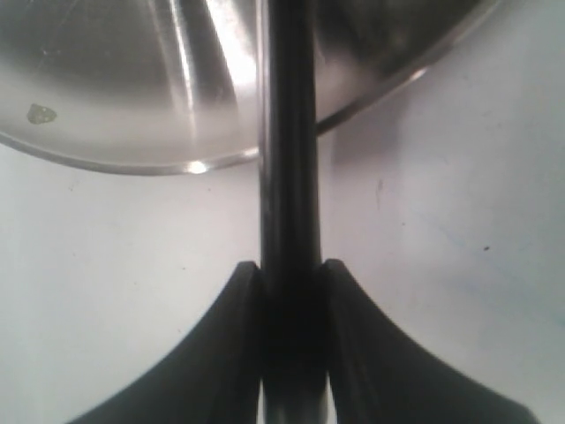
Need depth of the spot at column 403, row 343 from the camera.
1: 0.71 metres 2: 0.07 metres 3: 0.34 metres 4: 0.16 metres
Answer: 2
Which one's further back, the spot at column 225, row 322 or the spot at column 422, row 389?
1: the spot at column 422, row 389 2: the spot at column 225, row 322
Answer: 2
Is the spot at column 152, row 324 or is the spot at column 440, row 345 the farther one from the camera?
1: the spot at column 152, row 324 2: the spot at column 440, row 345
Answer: 1
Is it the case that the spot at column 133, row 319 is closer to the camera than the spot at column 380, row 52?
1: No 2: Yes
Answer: 1
